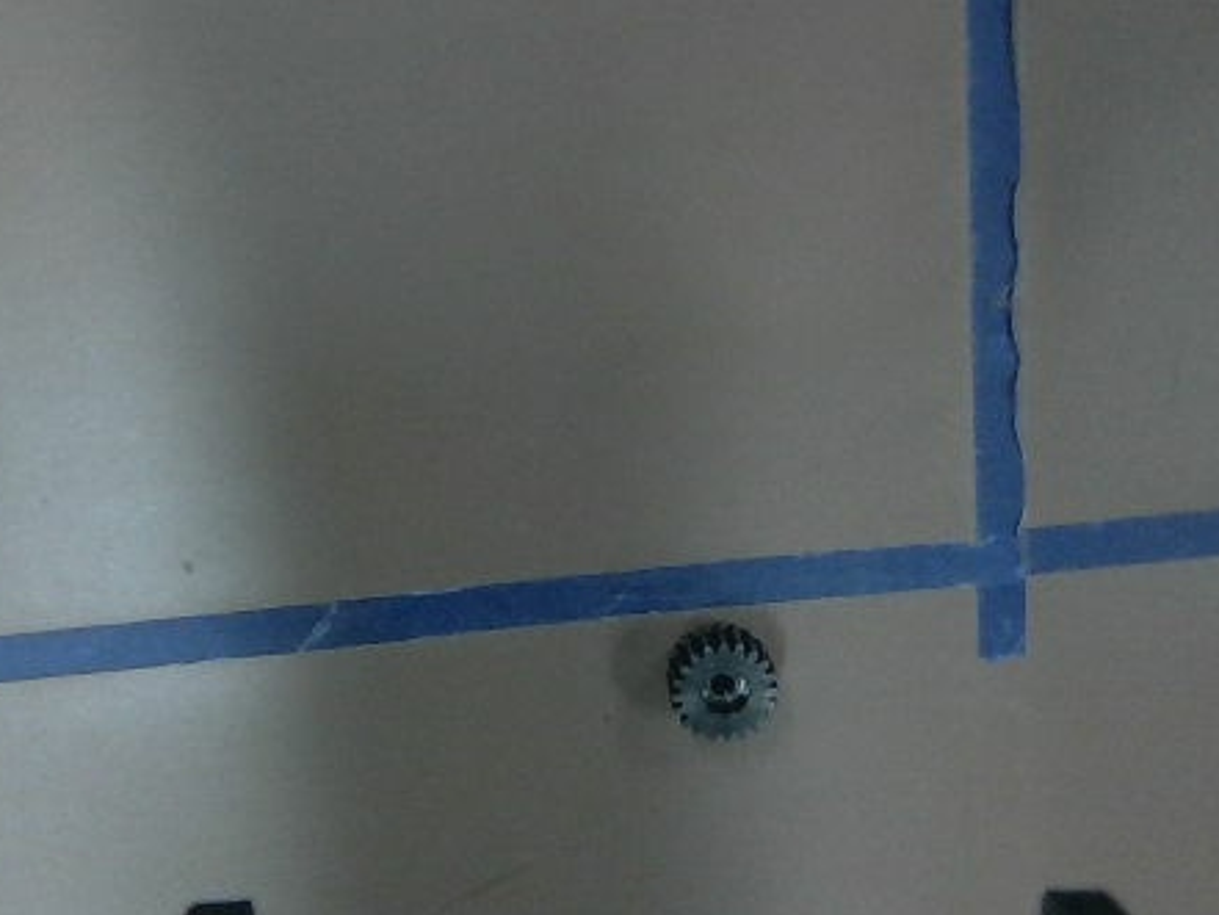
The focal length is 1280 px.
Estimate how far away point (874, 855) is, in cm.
27.4
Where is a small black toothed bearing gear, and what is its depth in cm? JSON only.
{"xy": [720, 667], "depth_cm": 25.4}
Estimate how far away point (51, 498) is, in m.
0.26
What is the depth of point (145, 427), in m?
0.25
